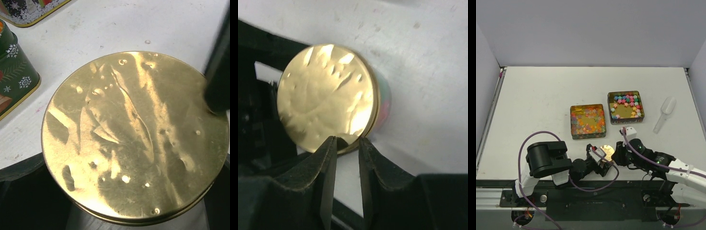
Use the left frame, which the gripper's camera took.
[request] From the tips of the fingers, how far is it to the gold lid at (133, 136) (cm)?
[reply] 6.4 cm
